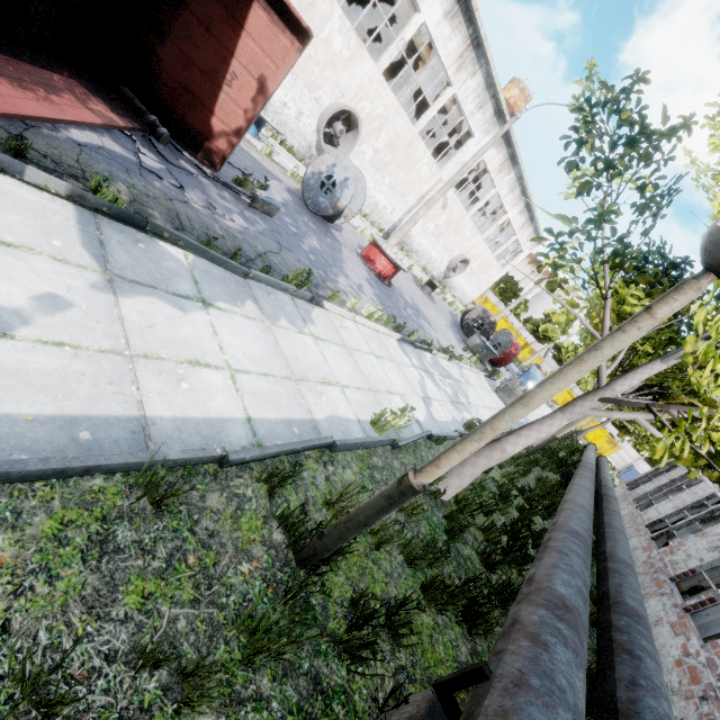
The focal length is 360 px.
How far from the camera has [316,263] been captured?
8852 millimetres

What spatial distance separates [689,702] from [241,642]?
8.16m

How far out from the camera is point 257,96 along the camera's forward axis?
6.84 metres

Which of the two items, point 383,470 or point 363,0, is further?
point 363,0

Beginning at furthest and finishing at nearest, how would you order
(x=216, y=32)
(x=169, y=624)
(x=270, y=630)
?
(x=216, y=32)
(x=270, y=630)
(x=169, y=624)

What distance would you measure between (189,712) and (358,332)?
6.52 meters

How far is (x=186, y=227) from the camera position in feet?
17.0

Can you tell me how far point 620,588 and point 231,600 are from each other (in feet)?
18.3

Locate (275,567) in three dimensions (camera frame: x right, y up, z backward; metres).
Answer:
(-0.65, -1.58, -2.74)

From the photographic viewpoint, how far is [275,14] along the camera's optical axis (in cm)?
613

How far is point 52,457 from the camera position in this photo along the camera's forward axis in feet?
6.60

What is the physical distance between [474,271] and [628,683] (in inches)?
1381

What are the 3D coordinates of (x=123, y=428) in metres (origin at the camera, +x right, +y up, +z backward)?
(-1.70, -0.49, -2.58)

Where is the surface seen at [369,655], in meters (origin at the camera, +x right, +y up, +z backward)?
(0.08, -2.34, -2.85)

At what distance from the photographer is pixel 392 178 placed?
849 inches

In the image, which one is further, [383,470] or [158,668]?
[383,470]

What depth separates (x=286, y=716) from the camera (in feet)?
7.10

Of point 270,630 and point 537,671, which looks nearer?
point 537,671

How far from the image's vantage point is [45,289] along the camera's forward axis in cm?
284

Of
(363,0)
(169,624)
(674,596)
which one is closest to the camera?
(169,624)

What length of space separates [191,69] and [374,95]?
13.7 metres

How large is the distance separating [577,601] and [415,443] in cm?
321

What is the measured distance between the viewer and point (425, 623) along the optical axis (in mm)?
3535
